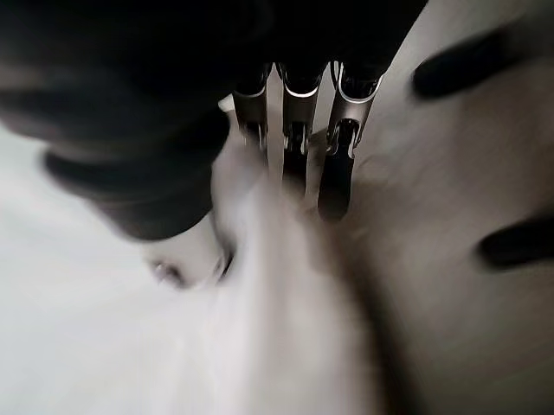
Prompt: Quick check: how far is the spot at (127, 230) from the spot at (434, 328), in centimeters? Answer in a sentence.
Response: The spot at (434, 328) lies at a distance from the spot at (127, 230) of about 17.5cm.

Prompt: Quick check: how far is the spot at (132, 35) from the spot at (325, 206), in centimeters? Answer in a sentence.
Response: The spot at (325, 206) lies at a distance from the spot at (132, 35) of about 11.4cm.

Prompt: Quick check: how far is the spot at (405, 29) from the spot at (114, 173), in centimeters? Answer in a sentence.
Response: The spot at (114, 173) lies at a distance from the spot at (405, 29) of about 8.0cm.

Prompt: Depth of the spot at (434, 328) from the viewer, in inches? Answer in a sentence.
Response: The spot at (434, 328) sits 6.4in from the camera.

